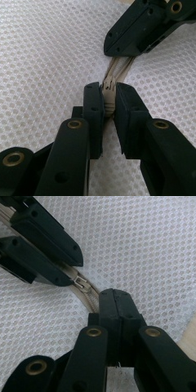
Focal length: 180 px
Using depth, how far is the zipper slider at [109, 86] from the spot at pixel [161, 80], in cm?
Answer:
4.1 cm
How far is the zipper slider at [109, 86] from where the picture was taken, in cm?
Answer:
10.4 cm
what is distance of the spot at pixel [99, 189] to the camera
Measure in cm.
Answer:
10.2 cm
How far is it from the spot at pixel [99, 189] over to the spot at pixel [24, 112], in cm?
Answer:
6.5 cm
